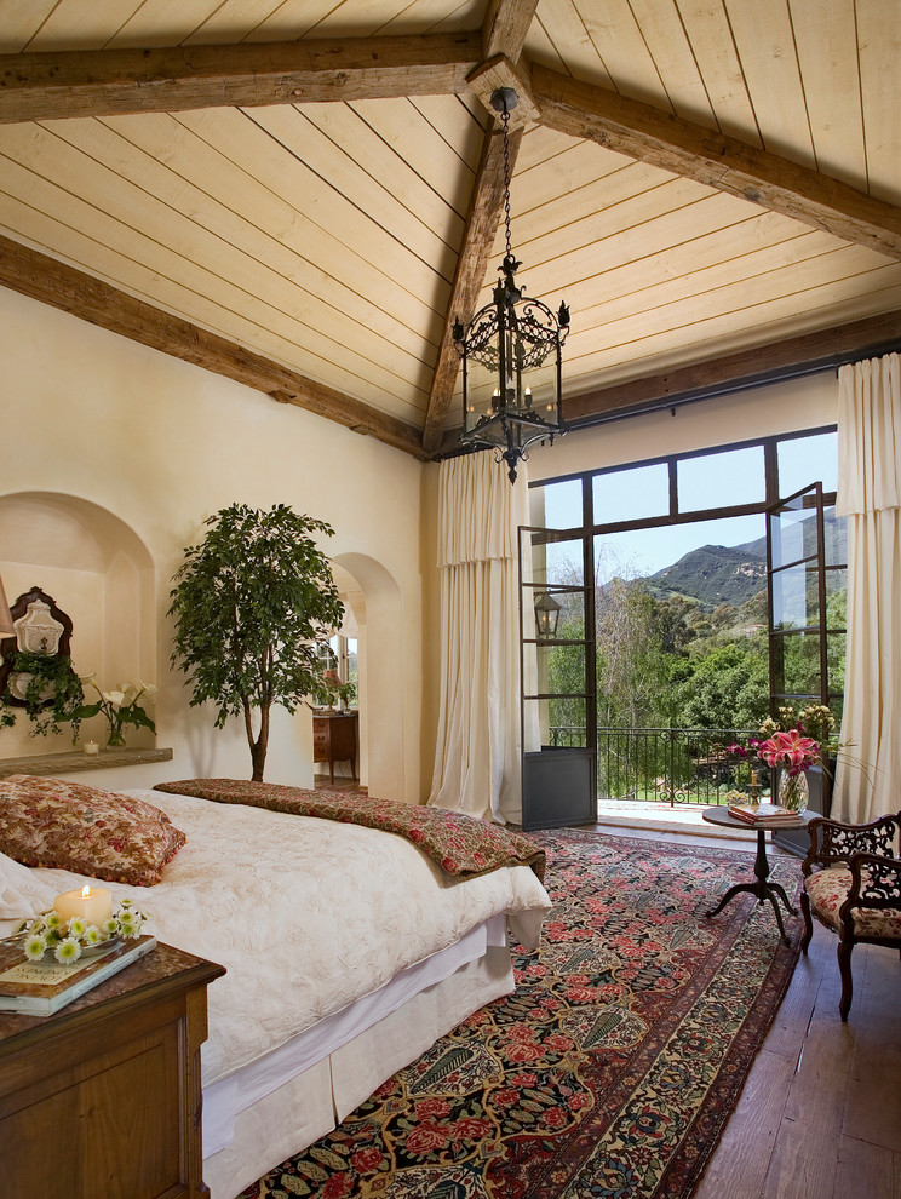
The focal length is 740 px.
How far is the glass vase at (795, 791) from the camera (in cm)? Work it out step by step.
Opposite edges: (800, 771), (800, 813)
Real span ≈ 19.9 cm
Span in the image = 813 − 771 = 42 px
Distance = focal length × real span ÷ span in the image = 740 × 19.9 ÷ 42 = 350.6 cm
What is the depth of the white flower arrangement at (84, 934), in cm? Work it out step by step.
Opposite edges: (28, 960), (144, 913)
Real span ≈ 22.2 cm
Span in the image = √((144 − 28)² + (960 − 913)²) = 125 px
Distance = focal length × real span ÷ span in the image = 740 × 22.2 ÷ 125 = 131.4 cm
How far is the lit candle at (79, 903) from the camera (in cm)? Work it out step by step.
Opposite edges: (54, 901), (112, 908)
Real span ≈ 11.0 cm
Span in the image = √((112 − 54)² + (908 − 901)²) = 58 px
Distance = focal length × real span ÷ span in the image = 740 × 11.0 ÷ 58 = 140.3 cm
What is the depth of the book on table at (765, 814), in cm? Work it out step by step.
Opposite edges: (727, 812), (803, 819)
Real span ≈ 34.8 cm
Span in the image = √((803 − 727)² + (819 − 812)²) = 76 px
Distance = focal length × real span ÷ span in the image = 740 × 34.8 ÷ 76 = 338.8 cm
